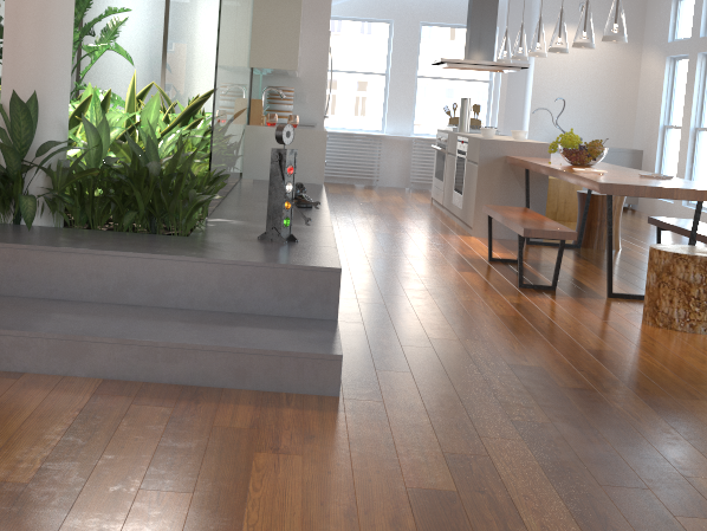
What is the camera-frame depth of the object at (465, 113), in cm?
1068.1
